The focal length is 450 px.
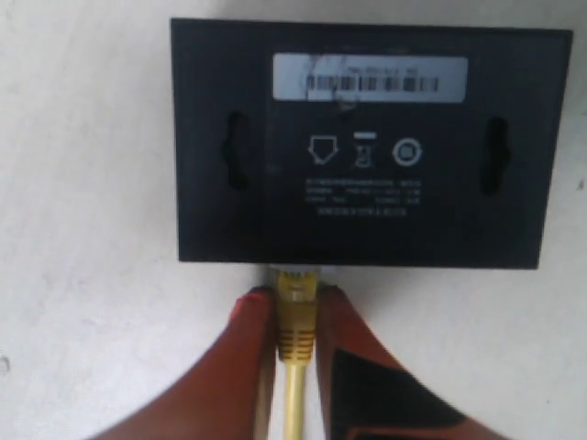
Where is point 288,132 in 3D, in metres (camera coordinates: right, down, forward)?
(-0.001, -0.013, 0.089)

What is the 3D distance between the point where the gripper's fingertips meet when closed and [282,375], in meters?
0.017

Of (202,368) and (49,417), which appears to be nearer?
(202,368)

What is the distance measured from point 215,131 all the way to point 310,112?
0.019 m

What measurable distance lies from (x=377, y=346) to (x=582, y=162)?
80 millimetres

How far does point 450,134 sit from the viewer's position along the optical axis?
90mm

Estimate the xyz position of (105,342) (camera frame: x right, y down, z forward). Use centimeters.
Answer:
(-5.1, 3.9, 12.5)

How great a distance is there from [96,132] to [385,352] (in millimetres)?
90

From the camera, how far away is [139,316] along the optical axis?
12.5cm

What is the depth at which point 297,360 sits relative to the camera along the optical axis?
0.365ft

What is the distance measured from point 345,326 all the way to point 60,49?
3.89 inches

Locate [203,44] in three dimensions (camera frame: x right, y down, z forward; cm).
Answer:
(-1.7, -3.0, 8.9)

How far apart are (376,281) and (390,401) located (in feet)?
0.187

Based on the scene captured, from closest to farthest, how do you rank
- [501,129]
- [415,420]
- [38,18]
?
1. [415,420]
2. [501,129]
3. [38,18]

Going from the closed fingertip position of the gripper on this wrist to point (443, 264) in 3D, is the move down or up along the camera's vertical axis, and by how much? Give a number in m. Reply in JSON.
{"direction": "up", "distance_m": 0.018}

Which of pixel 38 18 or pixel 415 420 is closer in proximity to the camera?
pixel 415 420

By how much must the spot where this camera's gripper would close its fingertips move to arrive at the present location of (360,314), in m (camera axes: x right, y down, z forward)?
(0.017, 0.000, 0.006)

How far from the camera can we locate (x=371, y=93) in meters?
0.088

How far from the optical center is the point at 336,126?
0.089 metres

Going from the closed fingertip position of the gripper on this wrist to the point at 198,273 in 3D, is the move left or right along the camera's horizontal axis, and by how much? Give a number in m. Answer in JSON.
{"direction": "left", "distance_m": 0.027}

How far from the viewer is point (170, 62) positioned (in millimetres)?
118

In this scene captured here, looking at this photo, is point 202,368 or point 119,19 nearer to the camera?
point 202,368

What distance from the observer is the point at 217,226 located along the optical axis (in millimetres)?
93

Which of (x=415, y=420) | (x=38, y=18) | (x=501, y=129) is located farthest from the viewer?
(x=38, y=18)

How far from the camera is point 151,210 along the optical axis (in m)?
0.122

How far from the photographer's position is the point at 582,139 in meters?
0.121

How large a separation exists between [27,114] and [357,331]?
0.326 ft
